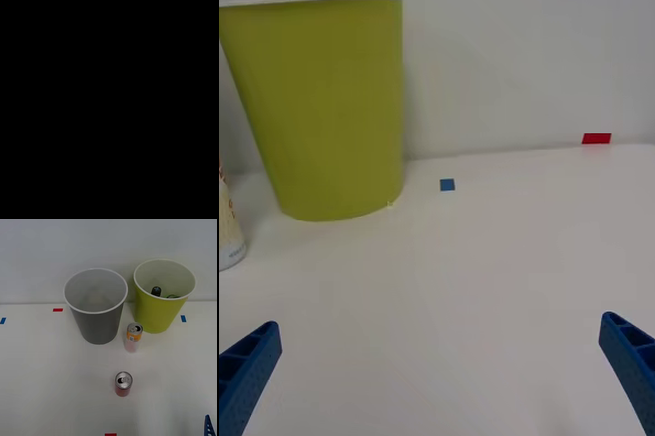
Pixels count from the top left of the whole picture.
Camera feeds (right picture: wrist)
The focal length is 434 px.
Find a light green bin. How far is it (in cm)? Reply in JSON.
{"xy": [315, 111], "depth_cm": 42.5}
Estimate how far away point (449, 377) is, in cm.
28.2
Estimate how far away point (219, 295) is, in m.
0.377
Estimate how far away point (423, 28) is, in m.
0.579
